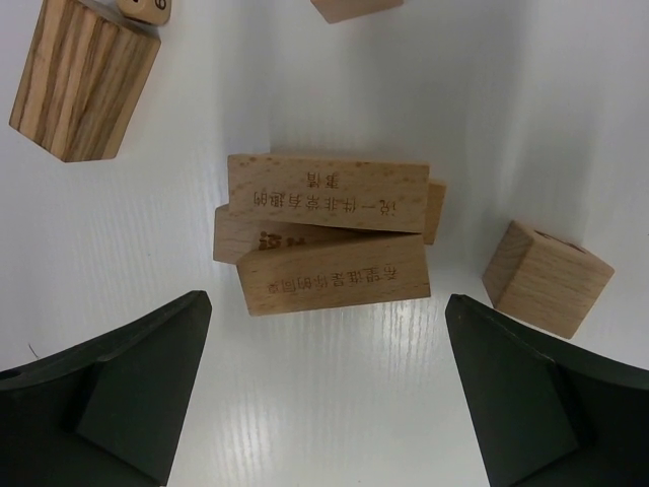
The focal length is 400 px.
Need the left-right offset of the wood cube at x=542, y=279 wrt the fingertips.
76 mm to the right

